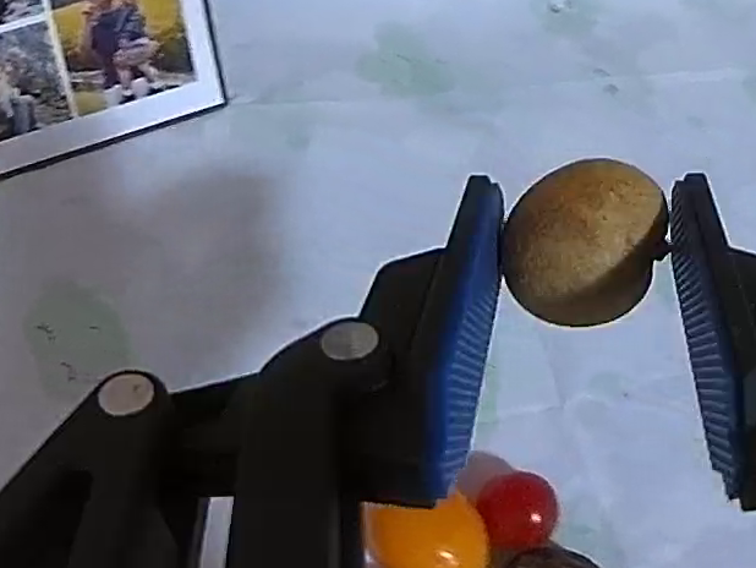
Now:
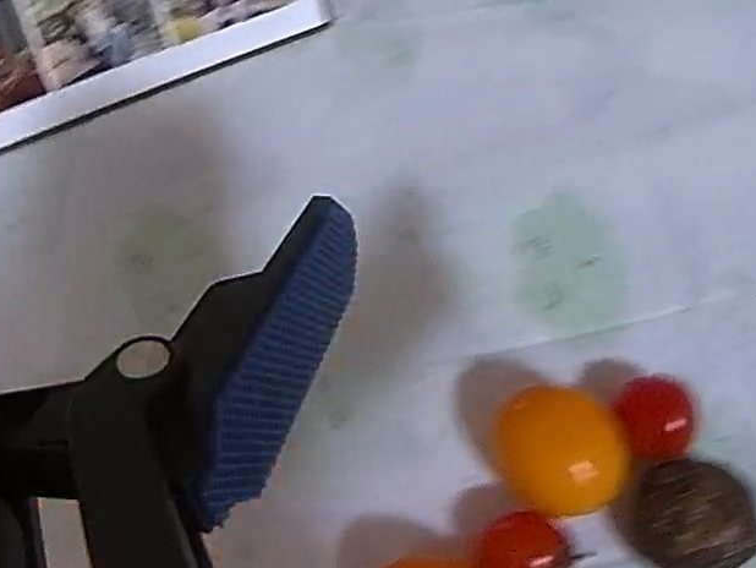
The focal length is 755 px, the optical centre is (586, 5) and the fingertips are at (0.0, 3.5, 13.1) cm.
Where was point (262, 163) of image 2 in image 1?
[158, 239]
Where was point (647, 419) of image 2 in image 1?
[511, 510]
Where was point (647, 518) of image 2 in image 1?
out of view
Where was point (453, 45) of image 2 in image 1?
[345, 133]
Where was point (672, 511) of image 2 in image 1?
out of view
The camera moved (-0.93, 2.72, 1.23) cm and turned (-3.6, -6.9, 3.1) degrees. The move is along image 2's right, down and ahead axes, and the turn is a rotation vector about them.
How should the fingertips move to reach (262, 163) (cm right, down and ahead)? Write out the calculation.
In image 1: (158, 239)
Lens distortion: too large to triangulate
Depth ≈ 29.6 cm
Right of the camera ≈ -13.9 cm
Down from the camera ≈ 6.7 cm
Offset = (right, down, depth) − fingertips = (-13.9, 6.7, 29.6) − (0.0, 3.5, 13.1) = (-13.9, 3.2, 16.5) cm
Between the fingers? no
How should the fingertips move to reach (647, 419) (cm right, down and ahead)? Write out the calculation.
In image 1: (511, 510)
Lens distortion: too large to triangulate
Depth ≈ 20.3 cm
Right of the camera ≈ 1.8 cm
Down from the camera ≈ 12.5 cm
Offset = (right, down, depth) − fingertips = (1.8, 12.5, 20.3) − (0.0, 3.5, 13.1) = (1.8, 9.0, 7.2) cm
Between the fingers? no
